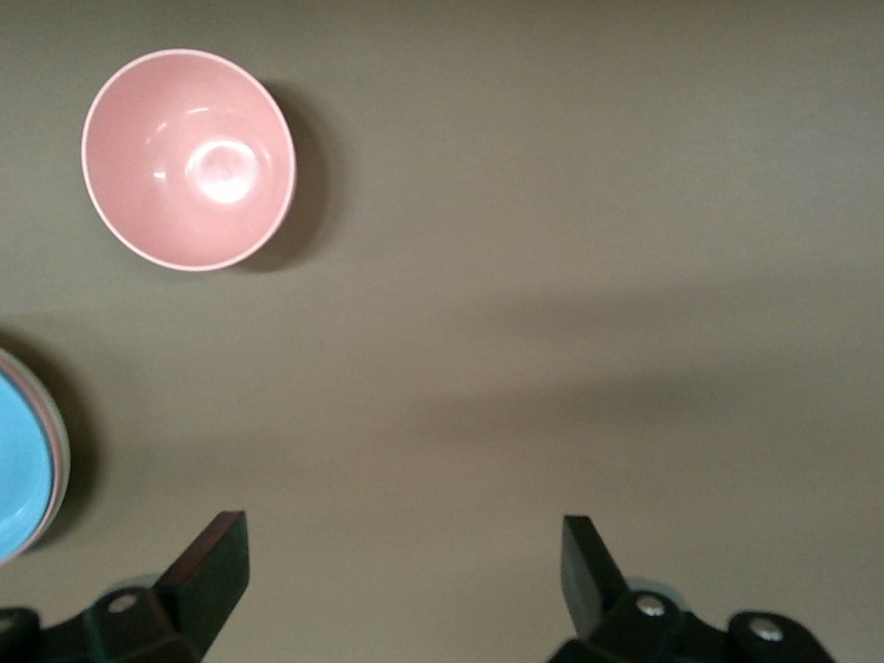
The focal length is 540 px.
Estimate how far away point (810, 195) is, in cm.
39.0
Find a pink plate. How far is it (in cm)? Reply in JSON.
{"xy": [188, 151], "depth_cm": 37.4}
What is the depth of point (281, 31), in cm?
37.5
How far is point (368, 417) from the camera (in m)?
0.42
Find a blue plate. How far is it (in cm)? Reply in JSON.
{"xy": [25, 456], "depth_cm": 41.4}
